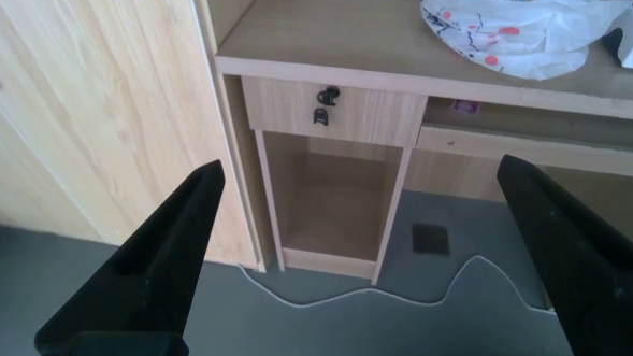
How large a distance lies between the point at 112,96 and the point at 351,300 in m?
0.745

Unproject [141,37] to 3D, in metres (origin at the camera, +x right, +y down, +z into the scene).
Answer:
(-0.251, -0.202, 0.525)

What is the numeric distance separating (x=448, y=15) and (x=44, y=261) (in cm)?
120.2

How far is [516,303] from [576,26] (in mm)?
765

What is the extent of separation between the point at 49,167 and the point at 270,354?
66.4 centimetres

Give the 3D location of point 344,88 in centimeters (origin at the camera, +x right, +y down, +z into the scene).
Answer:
(4.3, -13.4, 54.4)

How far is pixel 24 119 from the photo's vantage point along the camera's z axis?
2.285 feet

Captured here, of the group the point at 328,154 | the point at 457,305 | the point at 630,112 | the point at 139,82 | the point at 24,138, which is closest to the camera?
the point at 630,112

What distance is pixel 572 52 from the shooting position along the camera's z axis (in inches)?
19.68

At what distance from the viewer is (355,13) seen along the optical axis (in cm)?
62.5

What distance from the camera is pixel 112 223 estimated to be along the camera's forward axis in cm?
92.4

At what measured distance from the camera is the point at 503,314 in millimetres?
956

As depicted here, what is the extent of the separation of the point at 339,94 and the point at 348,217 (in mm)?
526

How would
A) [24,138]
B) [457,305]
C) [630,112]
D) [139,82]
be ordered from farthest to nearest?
[457,305] → [24,138] → [139,82] → [630,112]

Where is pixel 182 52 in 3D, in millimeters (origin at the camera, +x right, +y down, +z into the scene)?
(-196, -183, 530)

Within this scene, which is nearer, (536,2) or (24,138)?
(536,2)

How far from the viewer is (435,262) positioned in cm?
104.7

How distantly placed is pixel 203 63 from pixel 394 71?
280mm

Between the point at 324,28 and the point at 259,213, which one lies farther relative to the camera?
the point at 259,213

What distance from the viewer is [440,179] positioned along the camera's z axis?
116.1cm

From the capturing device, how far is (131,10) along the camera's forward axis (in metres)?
0.497

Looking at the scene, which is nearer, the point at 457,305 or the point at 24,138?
the point at 24,138

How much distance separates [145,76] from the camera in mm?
572
